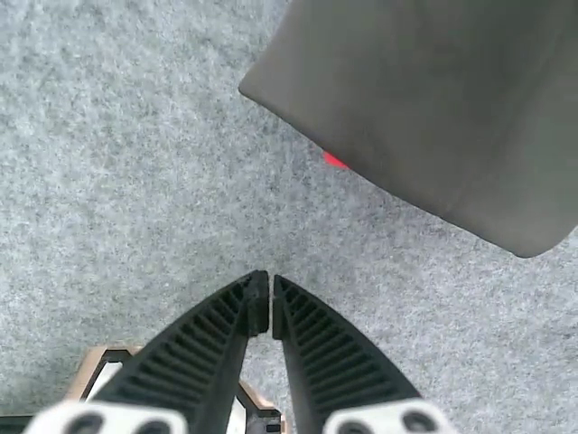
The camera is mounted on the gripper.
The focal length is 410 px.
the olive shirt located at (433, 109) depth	6.4 in
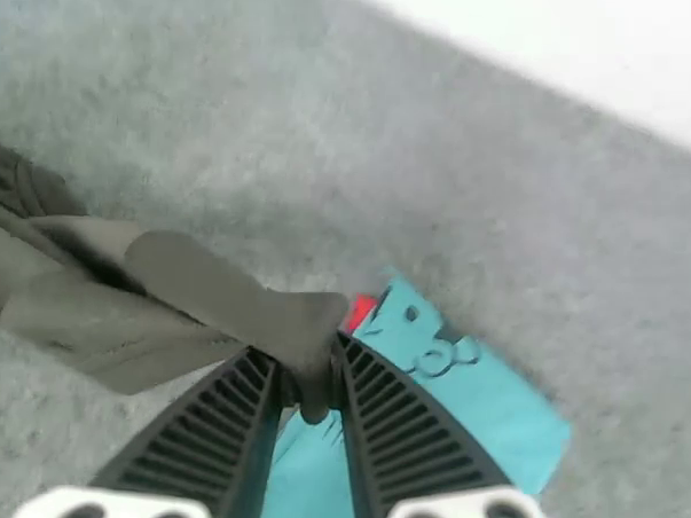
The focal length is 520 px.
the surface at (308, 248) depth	13.5 in
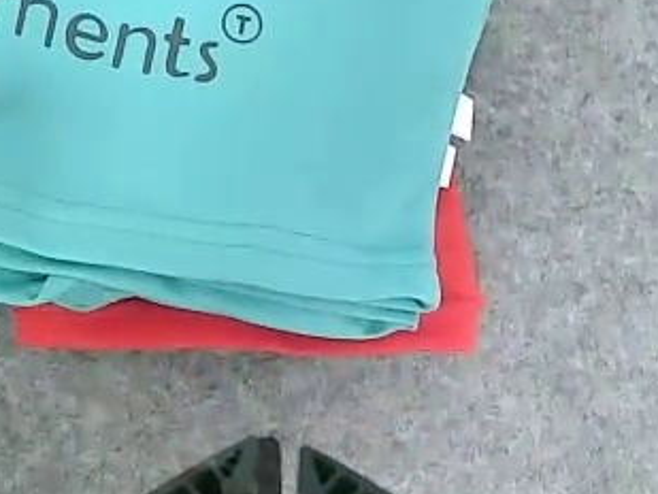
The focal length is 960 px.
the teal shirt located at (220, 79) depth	10.9 in
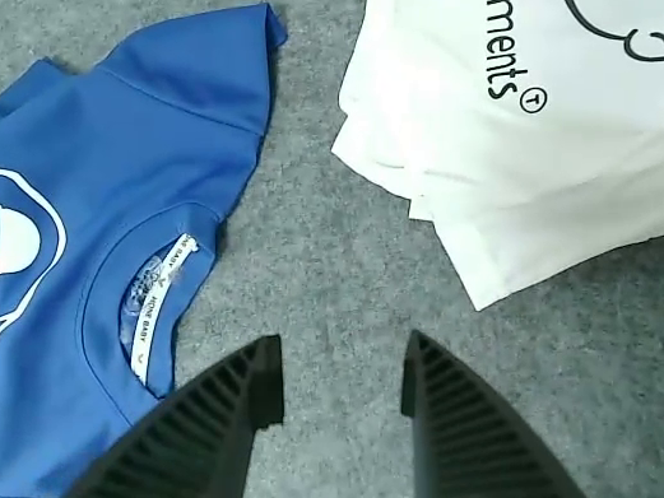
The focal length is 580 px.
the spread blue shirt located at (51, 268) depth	11.9 in
